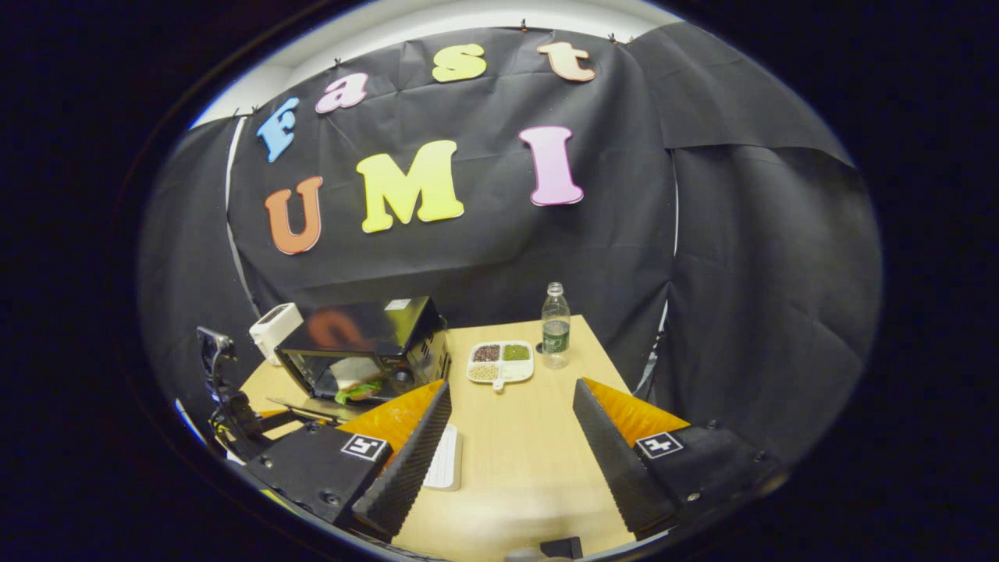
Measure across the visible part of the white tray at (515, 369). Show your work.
Physical size ≈ 15.5 cm
Edges: (467, 366), (533, 366)
Size in the image = 533 - 467 = 66 px
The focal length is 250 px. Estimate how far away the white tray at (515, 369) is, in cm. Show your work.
Depth = focal length · physical size / size in the image = 250 · 15.5 / 66 = 58.7 cm
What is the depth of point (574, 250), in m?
0.763
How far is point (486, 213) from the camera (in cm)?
72.9
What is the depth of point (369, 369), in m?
0.462
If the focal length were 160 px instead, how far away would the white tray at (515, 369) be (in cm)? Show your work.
Depth = focal length · physical size / size in the image = 160 · 15.5 / 66 = 37.6 cm
